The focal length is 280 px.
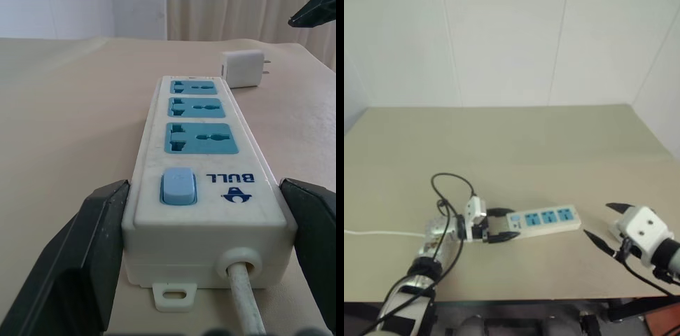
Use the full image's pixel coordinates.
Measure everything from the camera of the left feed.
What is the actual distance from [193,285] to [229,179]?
41 mm

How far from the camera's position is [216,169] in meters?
0.110

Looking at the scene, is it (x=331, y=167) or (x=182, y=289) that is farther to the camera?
(x=331, y=167)

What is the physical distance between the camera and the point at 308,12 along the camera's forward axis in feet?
0.628

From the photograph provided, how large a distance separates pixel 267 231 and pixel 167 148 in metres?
0.060

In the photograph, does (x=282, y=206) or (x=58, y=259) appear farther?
(x=282, y=206)

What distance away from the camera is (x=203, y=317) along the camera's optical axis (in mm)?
95

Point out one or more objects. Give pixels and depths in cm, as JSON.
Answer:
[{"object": "white charger", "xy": [244, 68], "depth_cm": 30.0}]

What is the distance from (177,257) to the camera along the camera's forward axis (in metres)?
0.092

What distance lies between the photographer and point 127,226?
0.086 m

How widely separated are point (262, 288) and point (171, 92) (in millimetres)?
142

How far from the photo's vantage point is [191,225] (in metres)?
0.084

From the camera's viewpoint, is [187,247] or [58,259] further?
[187,247]

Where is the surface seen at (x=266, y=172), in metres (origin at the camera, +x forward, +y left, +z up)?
(0.108, -0.039, -0.002)

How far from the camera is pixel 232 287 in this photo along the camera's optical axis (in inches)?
3.38

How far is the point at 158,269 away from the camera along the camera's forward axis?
9.7 centimetres

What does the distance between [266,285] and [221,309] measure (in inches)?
0.75

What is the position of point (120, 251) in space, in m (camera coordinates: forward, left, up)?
(0.086, 0.015, -0.026)
